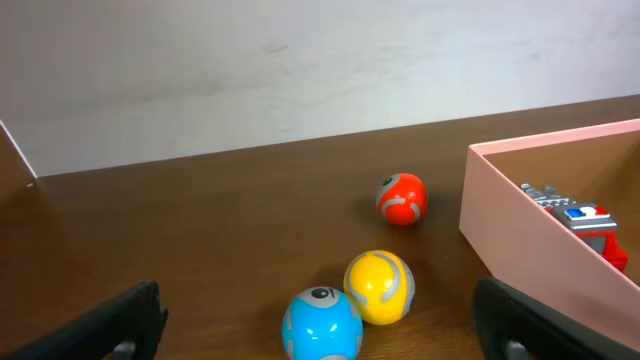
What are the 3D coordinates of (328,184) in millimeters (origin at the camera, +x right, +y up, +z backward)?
(10, -5, -475)

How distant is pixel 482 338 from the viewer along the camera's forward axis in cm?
9.1

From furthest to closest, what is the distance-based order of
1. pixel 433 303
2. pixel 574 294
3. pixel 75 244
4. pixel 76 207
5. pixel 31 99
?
pixel 31 99 > pixel 76 207 > pixel 75 244 > pixel 433 303 > pixel 574 294

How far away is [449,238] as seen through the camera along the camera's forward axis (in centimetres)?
35.0

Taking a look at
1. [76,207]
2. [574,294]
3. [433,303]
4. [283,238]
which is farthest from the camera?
[76,207]

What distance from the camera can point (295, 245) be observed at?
0.373 meters

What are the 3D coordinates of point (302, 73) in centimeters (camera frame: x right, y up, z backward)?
(-3.4, 18.7, -56.7)

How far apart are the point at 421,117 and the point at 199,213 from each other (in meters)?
0.428

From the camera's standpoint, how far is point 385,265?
0.255m

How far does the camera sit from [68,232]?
1.496 feet

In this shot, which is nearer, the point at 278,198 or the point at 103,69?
the point at 278,198

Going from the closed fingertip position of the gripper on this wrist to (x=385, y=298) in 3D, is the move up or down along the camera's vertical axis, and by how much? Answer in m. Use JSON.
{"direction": "down", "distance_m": 0.056}

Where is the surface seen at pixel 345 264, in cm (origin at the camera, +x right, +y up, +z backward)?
(2.5, -8.7, -33.7)

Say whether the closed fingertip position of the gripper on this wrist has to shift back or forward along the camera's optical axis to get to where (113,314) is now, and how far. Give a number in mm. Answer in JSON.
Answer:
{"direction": "back", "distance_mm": 22}

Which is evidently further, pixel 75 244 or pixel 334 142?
pixel 334 142

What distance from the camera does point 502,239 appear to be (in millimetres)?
279

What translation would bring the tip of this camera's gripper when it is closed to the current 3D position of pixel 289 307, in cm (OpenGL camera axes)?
(-2.3, -5.9, -14.3)

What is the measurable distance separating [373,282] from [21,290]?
40.3 cm

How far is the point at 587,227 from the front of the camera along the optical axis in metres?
0.253

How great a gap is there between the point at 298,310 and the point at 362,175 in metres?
0.286

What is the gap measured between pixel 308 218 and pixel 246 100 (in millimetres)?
283

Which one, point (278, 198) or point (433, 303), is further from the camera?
point (278, 198)

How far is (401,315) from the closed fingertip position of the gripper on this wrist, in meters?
0.188

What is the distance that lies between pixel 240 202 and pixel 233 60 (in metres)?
0.253

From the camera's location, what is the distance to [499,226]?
27.8cm

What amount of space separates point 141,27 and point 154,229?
1.088 ft

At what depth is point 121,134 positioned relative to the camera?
1.973ft
